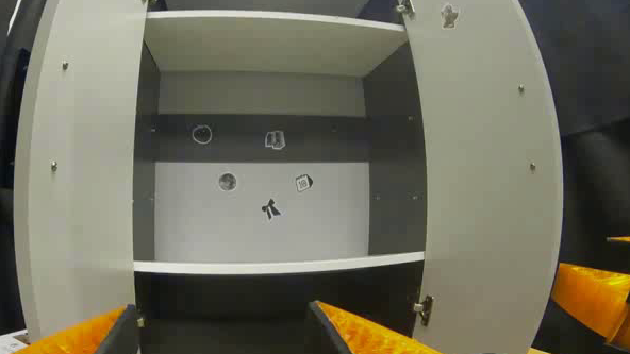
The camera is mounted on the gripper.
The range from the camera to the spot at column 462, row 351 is 386 mm.
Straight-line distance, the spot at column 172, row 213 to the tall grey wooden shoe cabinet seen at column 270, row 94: 358 mm.
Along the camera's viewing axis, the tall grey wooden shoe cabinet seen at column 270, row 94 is 712 mm out.
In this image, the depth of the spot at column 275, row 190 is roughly 711 mm.
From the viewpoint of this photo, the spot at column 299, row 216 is 724 mm away.
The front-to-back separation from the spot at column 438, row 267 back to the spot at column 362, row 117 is 287 mm.
